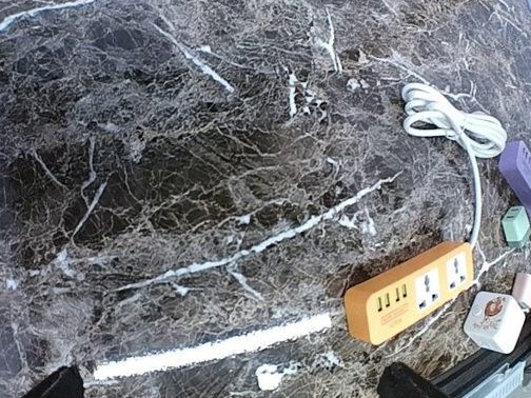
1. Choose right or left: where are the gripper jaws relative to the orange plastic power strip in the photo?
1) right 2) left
2
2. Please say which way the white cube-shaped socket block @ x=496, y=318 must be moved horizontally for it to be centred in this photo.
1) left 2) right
1
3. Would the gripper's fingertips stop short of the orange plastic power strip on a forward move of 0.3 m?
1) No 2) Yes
1
